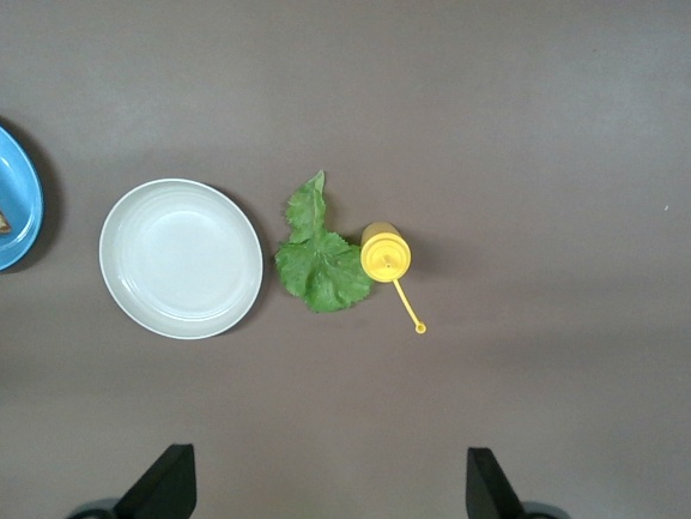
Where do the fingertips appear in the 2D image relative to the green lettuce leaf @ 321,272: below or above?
Below.
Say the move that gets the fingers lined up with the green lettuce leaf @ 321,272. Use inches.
left by 1.6; up by 1.3
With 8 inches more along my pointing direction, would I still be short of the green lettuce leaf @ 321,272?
Yes.
